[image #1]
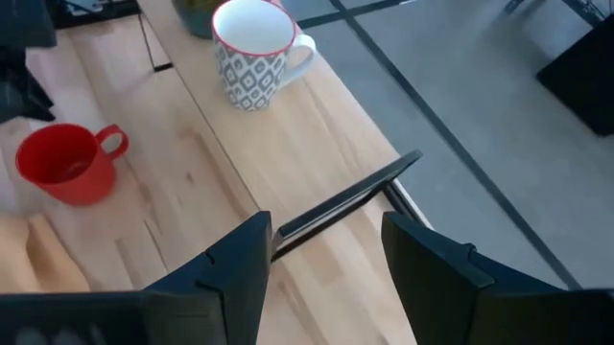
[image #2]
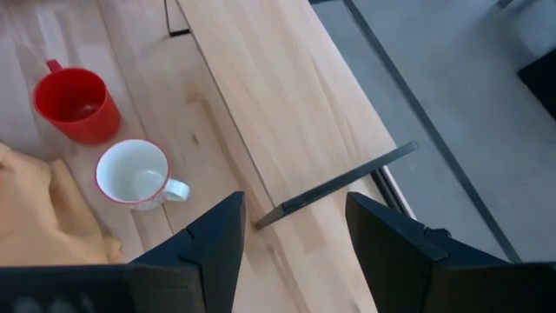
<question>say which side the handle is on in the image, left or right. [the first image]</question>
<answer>left</answer>
